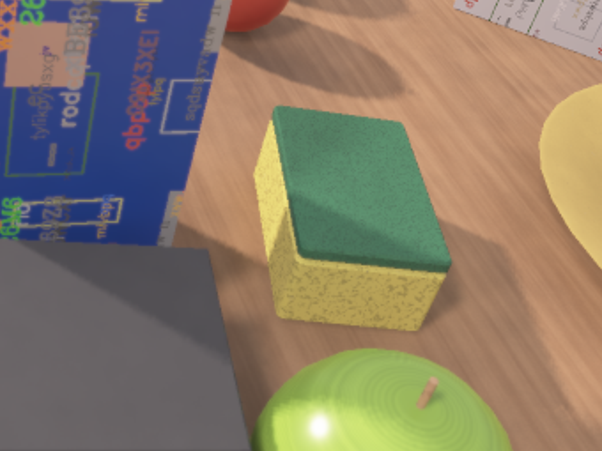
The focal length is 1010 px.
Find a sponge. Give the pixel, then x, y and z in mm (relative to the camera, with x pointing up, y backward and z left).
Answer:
(347,221), at (1, -373, -17)

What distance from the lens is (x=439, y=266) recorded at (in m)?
0.370

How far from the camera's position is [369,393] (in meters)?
0.269

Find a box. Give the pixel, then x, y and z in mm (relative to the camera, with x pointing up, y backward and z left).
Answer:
[77,412], at (-47, -249, 56)

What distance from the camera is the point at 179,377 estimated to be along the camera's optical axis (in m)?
0.266

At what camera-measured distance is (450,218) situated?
45.7 centimetres

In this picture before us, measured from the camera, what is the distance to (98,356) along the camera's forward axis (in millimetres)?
264

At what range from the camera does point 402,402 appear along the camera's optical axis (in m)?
0.267

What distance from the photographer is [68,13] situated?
255mm

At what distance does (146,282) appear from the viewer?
0.951ft
